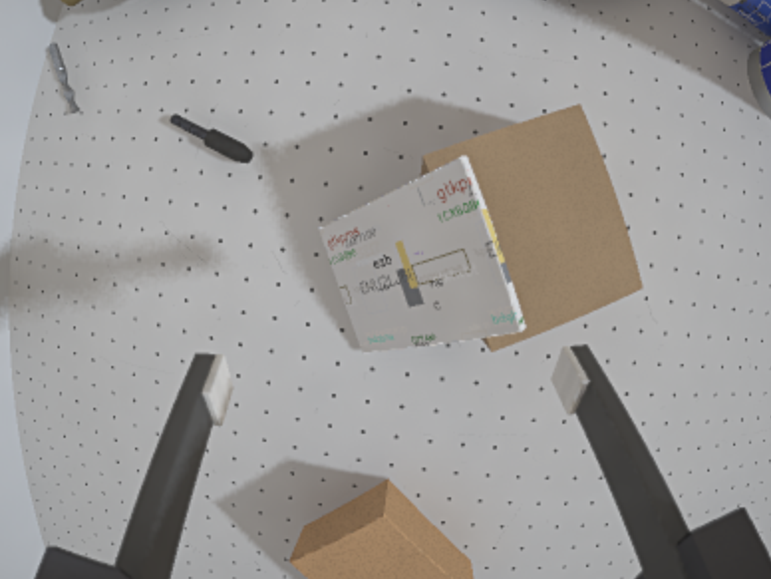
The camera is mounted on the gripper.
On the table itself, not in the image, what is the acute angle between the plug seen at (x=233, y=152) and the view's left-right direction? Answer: 29 degrees
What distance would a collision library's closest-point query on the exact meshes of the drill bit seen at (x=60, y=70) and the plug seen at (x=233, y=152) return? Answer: 9 centimetres
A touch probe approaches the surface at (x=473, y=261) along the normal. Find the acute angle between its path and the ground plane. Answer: 50 degrees
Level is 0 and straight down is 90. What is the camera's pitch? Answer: 83 degrees
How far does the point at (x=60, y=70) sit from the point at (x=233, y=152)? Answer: 17 centimetres
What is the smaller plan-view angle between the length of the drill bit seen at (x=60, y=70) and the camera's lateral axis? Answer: 55 degrees
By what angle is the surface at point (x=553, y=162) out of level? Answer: 0 degrees
